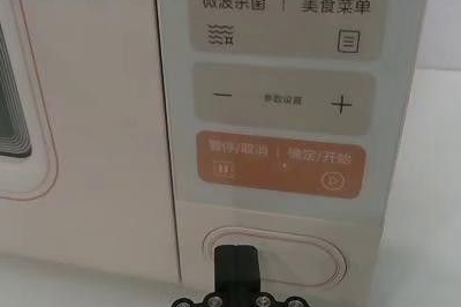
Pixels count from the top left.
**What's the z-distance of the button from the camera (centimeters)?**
17.7

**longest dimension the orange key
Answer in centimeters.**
5.7

